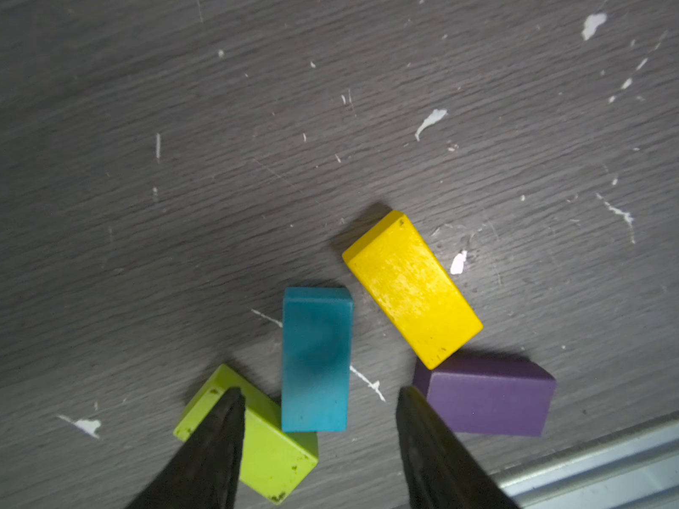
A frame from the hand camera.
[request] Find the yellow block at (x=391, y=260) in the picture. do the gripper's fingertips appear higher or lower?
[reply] lower
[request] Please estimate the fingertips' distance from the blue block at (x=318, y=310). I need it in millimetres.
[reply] 33 mm
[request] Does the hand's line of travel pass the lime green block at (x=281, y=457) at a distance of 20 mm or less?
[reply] no
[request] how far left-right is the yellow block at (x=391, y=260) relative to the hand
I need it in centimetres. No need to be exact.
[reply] right: 3 cm
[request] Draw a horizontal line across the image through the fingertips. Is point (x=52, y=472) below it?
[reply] yes
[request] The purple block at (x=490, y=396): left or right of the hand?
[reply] right
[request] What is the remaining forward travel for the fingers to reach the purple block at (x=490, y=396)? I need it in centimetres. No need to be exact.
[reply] 2 cm
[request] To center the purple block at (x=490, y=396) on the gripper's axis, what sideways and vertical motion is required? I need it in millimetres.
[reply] right: 79 mm, then down: 27 mm
